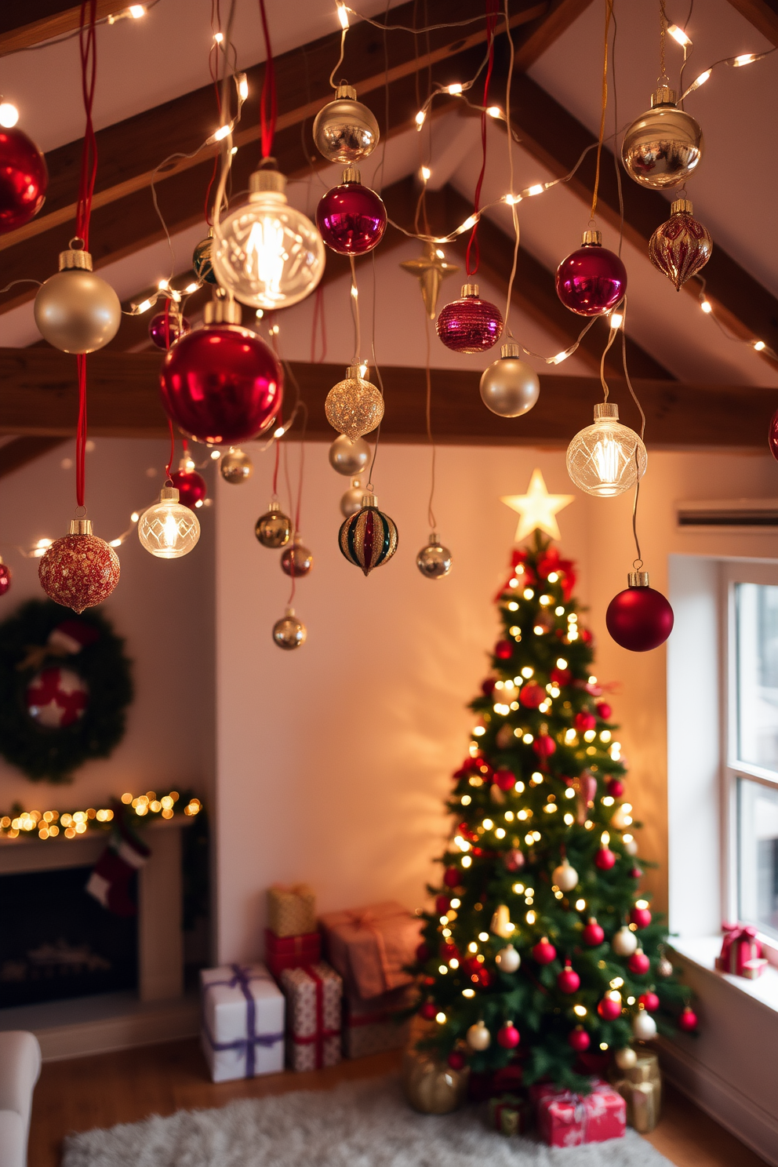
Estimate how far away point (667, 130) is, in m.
1.405
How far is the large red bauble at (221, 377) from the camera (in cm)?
91.6
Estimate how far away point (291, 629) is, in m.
2.805
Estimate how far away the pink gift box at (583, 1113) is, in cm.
347.5
